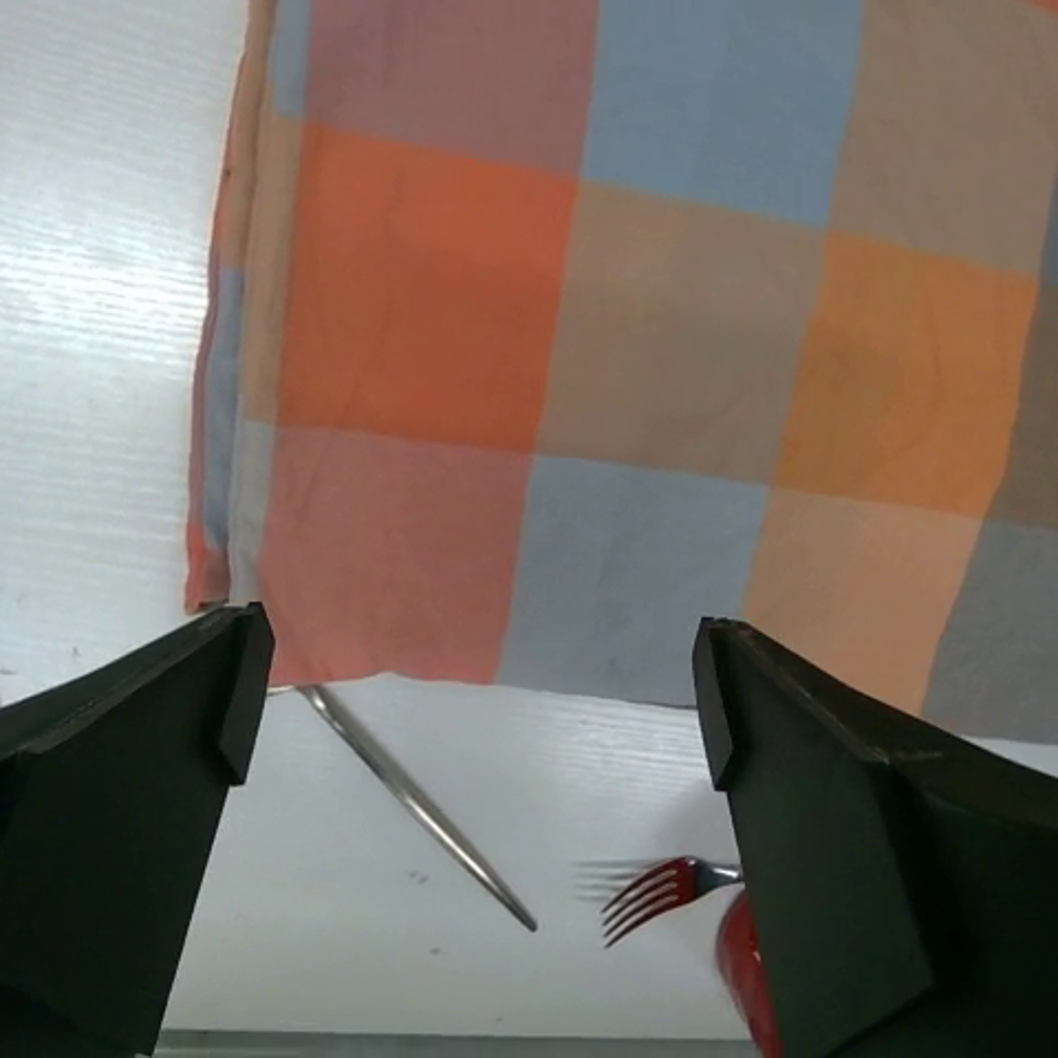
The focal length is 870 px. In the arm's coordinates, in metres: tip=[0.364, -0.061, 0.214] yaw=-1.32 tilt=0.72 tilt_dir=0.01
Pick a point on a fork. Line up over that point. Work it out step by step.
Fork: at (655, 893)
Spot straight below the gripper: (396, 491)
Error right in the image: about 0.118 m
Error up in the image: about -0.196 m
Image right, in the arm's axes = (cos(yaw), sin(yaw)) = (cos(-1.32), sin(-1.32)) = (0.248, -0.969)
Image up, in the arm's axes = (-sin(yaw), cos(yaw)) = (0.969, 0.248)
Move = error right * image right + error up * image up = 0.118 * (0.248, -0.969) + (-0.196) * (0.969, 0.248) = (-0.161, -0.163) m
Target = tip + move = (0.364, -0.061) + (-0.161, -0.163) = (0.203, -0.224) m
Distance to move = sqrt((-0.161)^2 + (-0.163)^2) = 0.229 m
Lined up before the move (within 0.02 m)? 0.229 >= 0.02, so no
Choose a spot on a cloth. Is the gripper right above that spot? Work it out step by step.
Cloth: at (691, 331)
Spot straight below the gripper: (396, 491)
Error right in the image: about 0.115 m
Error up in the image: about 0.060 m
Image right, in the arm's axes = (cos(yaw), sin(yaw)) = (cos(-1.32), sin(-1.32)) = (0.248, -0.969)
Image up, in the arm's axes = (-sin(yaw), cos(yaw)) = (0.969, 0.248)
Move = error right * image right + error up * image up = 0.115 * (0.248, -0.969) + 0.060 * (0.969, 0.248) = (0.087, -0.097) m
Target = tip + move = (0.364, -0.061) + (0.087, -0.097) = (0.451, -0.158) m
Distance to move = sqrt(0.087^2 + (-0.097)^2) = 0.130 m
Lined up (within 0.02 m)? 0.130 >= 0.02, so no
